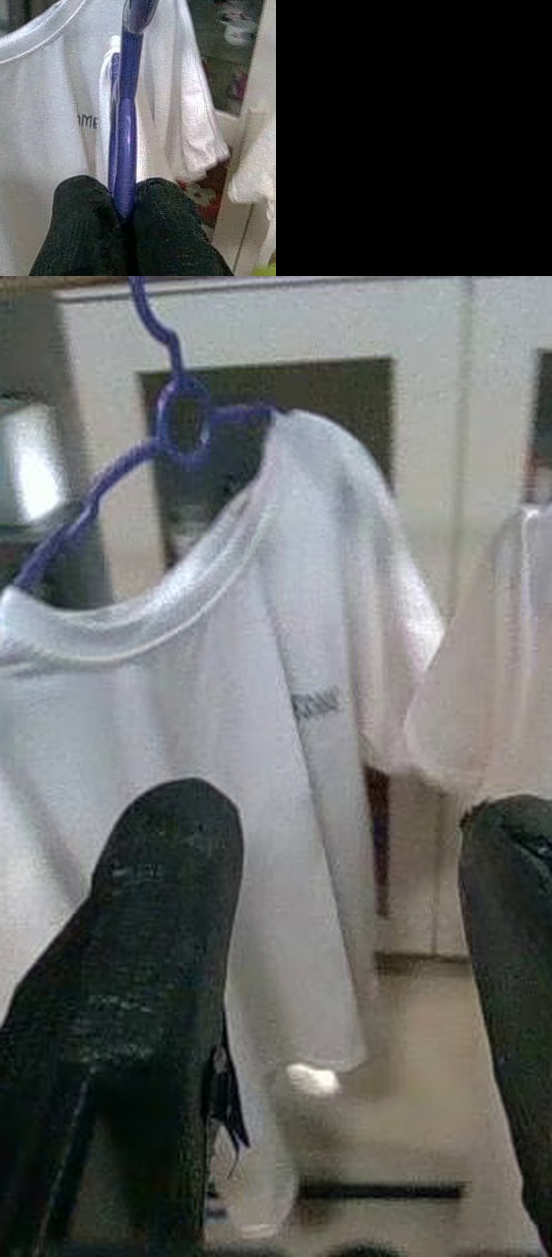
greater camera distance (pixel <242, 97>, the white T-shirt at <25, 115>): pixel <242, 97>
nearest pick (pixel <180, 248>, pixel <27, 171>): pixel <180, 248>
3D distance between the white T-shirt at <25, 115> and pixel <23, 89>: 0.027 m
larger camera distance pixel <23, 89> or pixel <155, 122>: pixel <155, 122>
